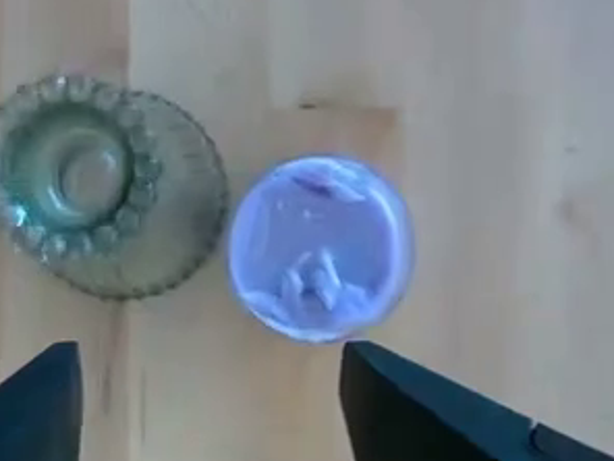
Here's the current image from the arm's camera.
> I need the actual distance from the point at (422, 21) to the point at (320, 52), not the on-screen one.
about 0.034 meters
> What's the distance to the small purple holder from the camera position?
about 0.195 meters
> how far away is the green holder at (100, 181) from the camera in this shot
about 0.132 meters
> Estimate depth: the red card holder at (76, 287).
no red card holder in view
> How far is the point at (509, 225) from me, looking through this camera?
about 0.240 meters
